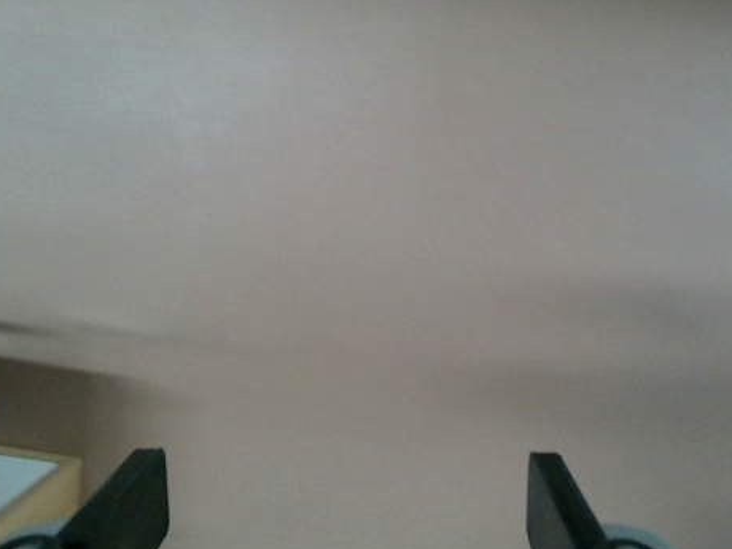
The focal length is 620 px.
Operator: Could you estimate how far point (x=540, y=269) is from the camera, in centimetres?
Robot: approx. 48.9 centimetres
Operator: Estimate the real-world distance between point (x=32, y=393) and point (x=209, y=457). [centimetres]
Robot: approx. 16.5 centimetres
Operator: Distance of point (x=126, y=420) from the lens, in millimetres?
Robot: approx. 551 millimetres
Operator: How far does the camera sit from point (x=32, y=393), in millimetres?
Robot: approx. 556 millimetres
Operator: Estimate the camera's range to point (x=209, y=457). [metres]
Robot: approx. 0.549 metres
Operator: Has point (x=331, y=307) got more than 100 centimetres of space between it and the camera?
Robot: no
